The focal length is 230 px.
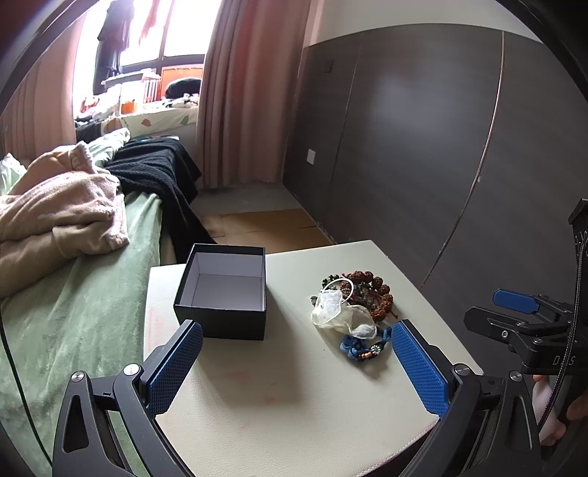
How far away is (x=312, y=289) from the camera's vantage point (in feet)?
1.139

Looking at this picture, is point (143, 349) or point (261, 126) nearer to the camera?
point (143, 349)

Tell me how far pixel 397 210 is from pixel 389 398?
2.403ft

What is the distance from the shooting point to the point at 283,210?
147.7 centimetres

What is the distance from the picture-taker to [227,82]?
42.63 inches

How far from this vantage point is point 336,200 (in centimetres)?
117.1

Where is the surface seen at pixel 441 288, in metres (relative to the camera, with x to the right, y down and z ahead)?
(0.493, 0.113, 0.643)

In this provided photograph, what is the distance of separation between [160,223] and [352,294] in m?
0.536

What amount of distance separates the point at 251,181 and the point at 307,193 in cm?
51.1

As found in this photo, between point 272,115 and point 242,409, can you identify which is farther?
point 272,115

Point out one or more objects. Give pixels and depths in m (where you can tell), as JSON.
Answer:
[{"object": "brown bead bracelet", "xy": [371, 289]}, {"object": "pink blanket", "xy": [62, 212]}, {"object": "black throw", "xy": [158, 172], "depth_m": 0.592}, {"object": "cream table", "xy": [294, 385], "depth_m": 0.223}, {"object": "bed", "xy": [74, 293]}, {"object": "open black box", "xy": [224, 293], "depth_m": 0.311}]

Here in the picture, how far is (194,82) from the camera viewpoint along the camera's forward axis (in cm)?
116.1

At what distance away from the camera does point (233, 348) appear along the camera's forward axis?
9.78 inches

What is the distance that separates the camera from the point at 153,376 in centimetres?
6.0

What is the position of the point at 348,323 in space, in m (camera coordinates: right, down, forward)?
(0.068, 0.089, 0.278)

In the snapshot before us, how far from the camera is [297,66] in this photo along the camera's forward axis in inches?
46.44

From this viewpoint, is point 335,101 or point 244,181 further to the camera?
point 244,181

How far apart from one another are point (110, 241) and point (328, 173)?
3.667 feet
